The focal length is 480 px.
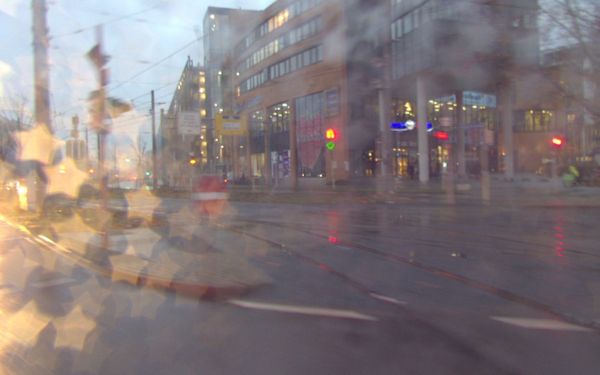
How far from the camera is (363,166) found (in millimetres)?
55210

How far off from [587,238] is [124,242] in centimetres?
1021

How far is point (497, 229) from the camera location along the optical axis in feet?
40.6

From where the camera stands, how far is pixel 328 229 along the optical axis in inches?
533

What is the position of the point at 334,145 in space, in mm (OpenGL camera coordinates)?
(3864, 4456, -52572)

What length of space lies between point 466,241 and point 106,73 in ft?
28.0

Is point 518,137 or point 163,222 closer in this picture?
point 163,222

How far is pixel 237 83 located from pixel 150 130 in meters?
34.5

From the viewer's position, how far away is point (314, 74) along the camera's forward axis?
55321 millimetres

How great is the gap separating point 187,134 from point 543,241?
4020 cm

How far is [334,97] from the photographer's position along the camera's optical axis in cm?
5198

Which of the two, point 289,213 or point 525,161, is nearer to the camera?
point 289,213

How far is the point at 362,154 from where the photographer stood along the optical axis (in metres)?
55.5

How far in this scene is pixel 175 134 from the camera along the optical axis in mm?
46044

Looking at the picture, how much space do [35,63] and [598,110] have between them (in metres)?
30.8

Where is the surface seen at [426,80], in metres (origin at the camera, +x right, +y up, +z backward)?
(12.04, 9.89, -45.35)

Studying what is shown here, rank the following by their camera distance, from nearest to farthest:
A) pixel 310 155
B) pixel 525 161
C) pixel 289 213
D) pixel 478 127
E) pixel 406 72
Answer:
pixel 289 213, pixel 478 127, pixel 406 72, pixel 310 155, pixel 525 161

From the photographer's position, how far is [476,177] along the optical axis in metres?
48.5

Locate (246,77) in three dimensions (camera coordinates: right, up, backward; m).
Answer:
(-8.11, 16.20, -73.29)

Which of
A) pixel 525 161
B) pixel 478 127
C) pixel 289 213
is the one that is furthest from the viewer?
pixel 525 161

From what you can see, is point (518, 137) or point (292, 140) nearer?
point (292, 140)

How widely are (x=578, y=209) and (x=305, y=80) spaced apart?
4316 centimetres

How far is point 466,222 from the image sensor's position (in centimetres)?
1397
